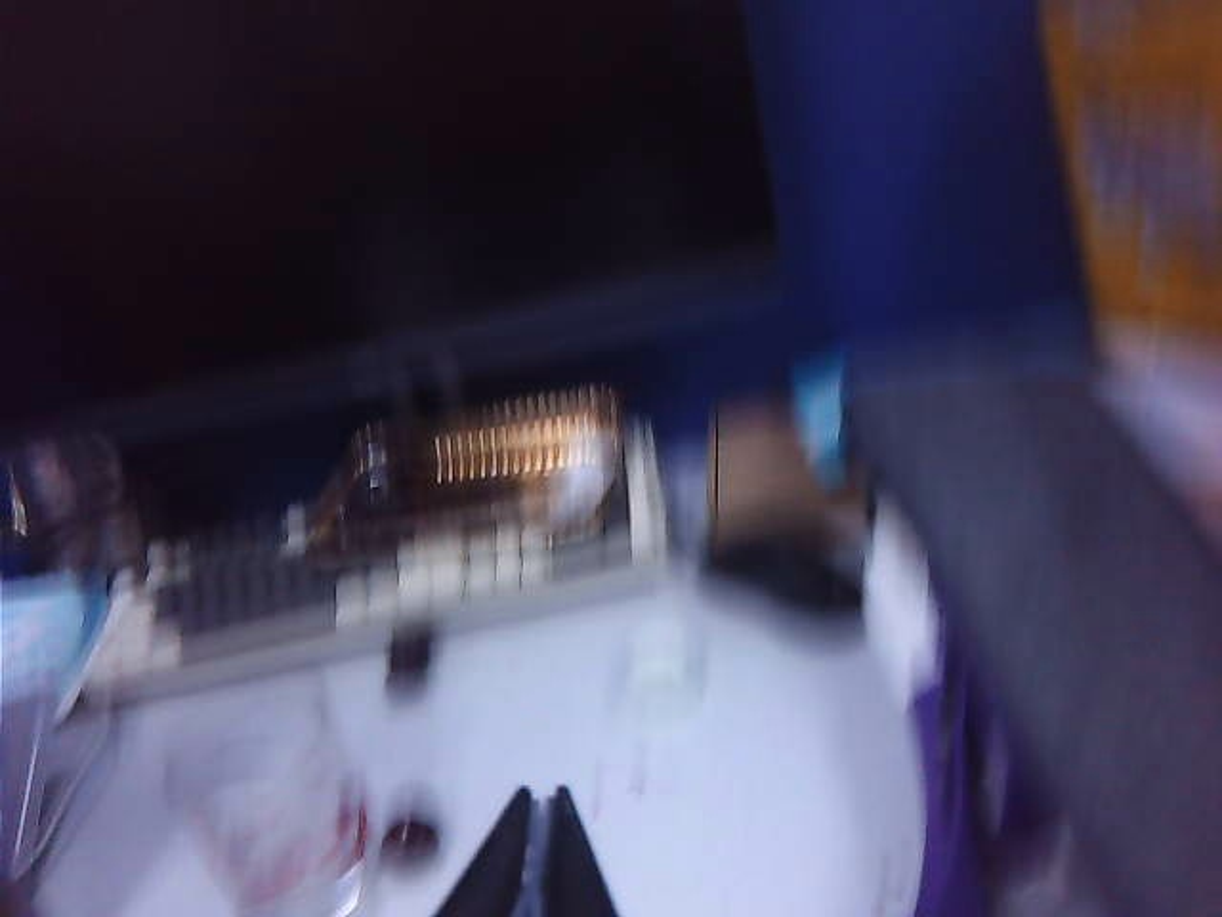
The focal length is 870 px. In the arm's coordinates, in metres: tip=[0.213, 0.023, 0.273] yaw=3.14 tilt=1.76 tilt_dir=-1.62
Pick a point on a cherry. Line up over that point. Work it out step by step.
Cherry: pixel (411, 835)
Where the gripper would land: below the picture
Gap right in the picture ≈ -0.167 m
Gap up in the picture ≈ 0.276 m
Picture right, in the arm's axes = (cos(yaw), sin(yaw)) = (cos(3.14), sin(3.14)) = (-1.000, 0.002)
Picture up, in the arm's axes = (-sin(yaw), cos(yaw)) = (-0.002, -1.000)
Move = gap right * picture right + gap up * picture up = -0.167 * (-1.000, 0.002) + 0.276 * (-0.002, -1.000) = (0.166, -0.276) m
Target = tip + move = (0.213, 0.023) + (0.166, -0.276) = (0.379, -0.253) m
Length of the move = sqrt(0.166^2 + (-0.276)^2) = 0.322 m
Lined up before moving (within 0.02 m)? 0.322 >= 0.02, so no
